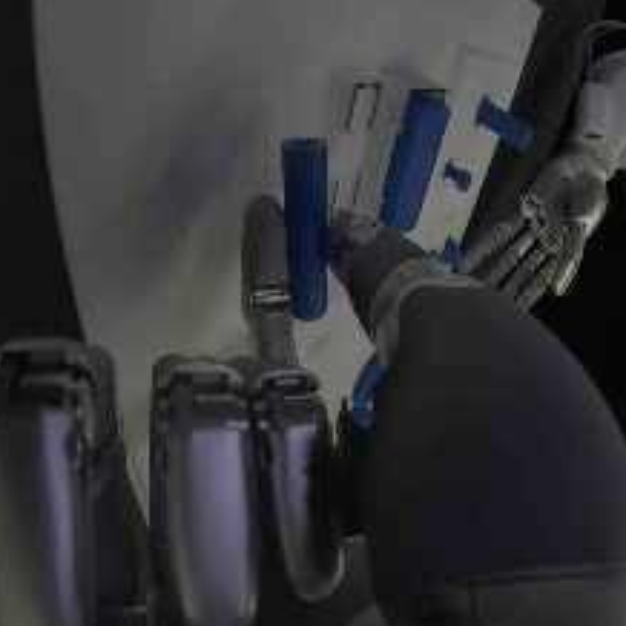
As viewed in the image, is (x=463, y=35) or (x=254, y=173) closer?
(x=254, y=173)

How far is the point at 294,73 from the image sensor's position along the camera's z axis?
14.0cm

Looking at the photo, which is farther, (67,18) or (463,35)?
(463,35)

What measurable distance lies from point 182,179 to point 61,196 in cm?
4.2

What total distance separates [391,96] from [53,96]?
0.462 ft

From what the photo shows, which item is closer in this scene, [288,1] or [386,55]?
[288,1]

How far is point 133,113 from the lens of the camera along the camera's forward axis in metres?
0.104

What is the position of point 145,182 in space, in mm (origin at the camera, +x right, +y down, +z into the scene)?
(-55, -34, 118)

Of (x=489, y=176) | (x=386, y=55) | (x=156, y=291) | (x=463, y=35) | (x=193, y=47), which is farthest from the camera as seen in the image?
(x=489, y=176)

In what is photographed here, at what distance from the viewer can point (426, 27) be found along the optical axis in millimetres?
183

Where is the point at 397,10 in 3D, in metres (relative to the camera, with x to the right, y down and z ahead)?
(0.039, -0.117, 0.161)

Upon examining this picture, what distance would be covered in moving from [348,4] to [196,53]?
0.232 feet

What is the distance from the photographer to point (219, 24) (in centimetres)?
10.9

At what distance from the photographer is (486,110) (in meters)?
0.262

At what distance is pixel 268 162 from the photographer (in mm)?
154

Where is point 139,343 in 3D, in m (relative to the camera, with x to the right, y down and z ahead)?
(-0.070, 0.010, 0.148)

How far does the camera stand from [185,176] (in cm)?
12.9

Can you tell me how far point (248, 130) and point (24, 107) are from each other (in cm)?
7.9

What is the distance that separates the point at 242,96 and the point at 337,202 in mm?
70

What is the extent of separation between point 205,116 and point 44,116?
0.053m

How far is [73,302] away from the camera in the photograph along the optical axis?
0.120 m

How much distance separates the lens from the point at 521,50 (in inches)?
11.56

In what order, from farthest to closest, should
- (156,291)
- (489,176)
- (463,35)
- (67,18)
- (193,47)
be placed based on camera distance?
(489,176) → (463,35) → (156,291) → (193,47) → (67,18)
